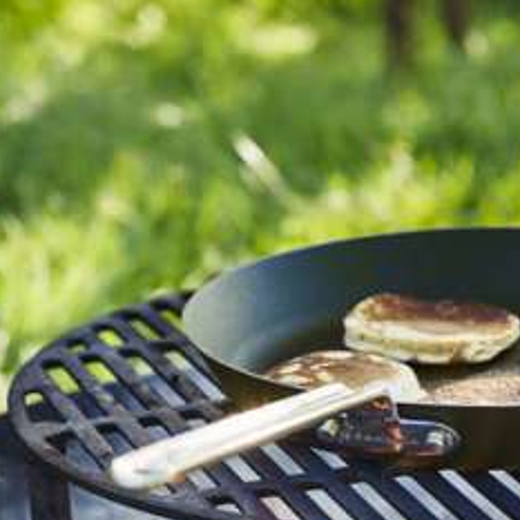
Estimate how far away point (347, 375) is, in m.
2.252
